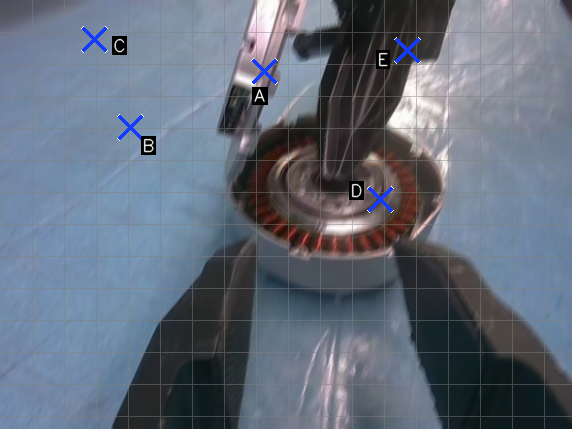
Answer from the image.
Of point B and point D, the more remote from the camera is point B.
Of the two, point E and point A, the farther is point E.
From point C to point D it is 0.331 m.
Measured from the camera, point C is 0.332 m away.
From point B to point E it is 0.181 m.
